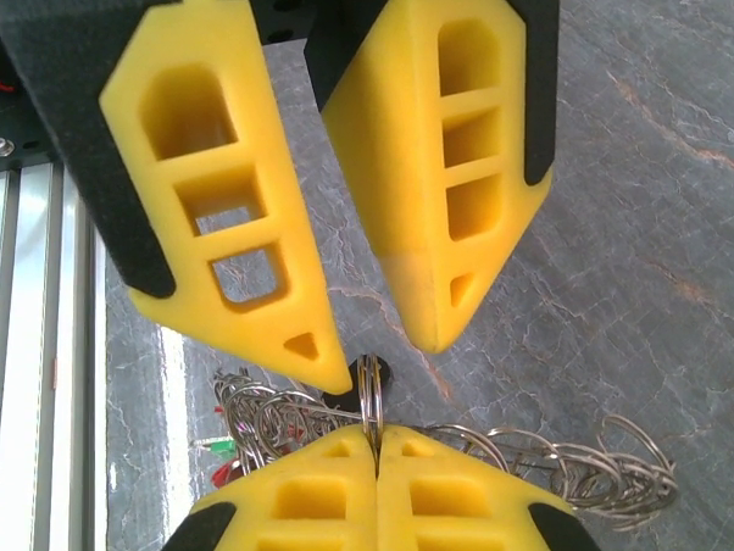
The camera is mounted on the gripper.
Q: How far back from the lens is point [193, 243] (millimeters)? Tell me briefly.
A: Point [193, 243] appears at a camera distance of 66 millimeters.
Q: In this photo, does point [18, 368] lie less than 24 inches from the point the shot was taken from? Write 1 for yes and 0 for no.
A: 1
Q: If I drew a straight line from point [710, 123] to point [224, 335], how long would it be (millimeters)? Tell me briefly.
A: In the real scene, point [710, 123] and point [224, 335] are separated by 406 millimeters, point to point.
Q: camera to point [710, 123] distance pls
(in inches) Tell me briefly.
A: From the lens, point [710, 123] is about 13.5 inches away.
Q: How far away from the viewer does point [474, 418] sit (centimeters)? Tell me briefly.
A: Point [474, 418] appears at a camera distance of 26.5 centimeters.
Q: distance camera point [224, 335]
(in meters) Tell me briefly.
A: From where the picture was taken, point [224, 335] is about 0.072 meters away.
